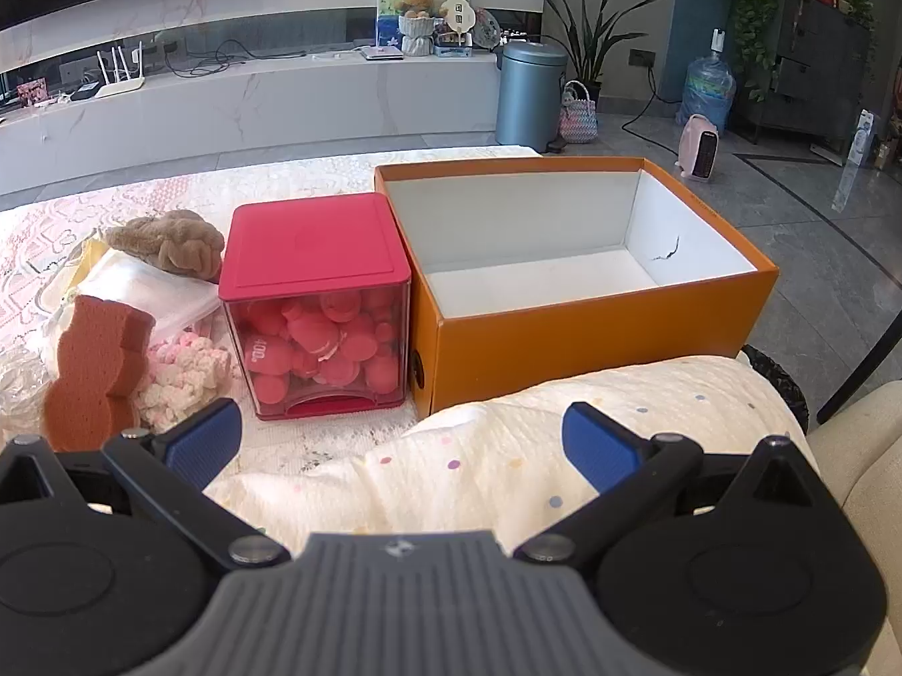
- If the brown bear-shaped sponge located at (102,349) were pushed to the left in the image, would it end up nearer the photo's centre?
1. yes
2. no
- 2
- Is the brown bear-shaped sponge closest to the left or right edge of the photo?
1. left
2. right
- 1
